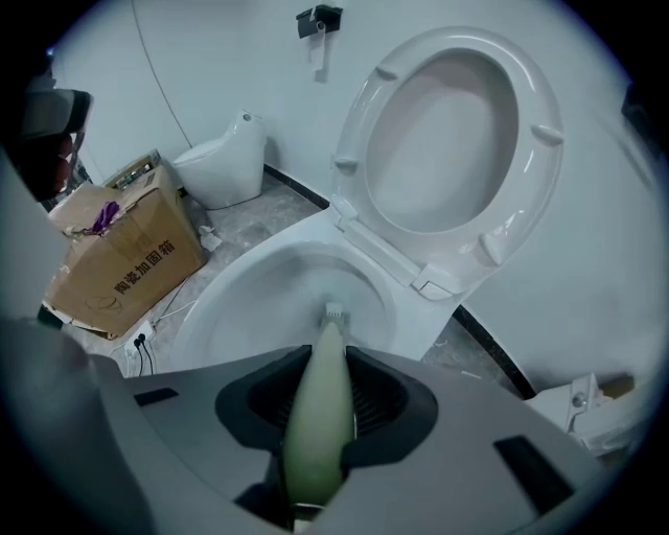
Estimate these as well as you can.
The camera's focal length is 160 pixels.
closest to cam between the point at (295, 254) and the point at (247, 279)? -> The nearer one is the point at (247, 279).
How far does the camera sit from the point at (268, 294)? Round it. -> The camera is 34 cm from the point at (268, 294).
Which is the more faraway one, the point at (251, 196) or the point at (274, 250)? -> The point at (251, 196) is deeper.
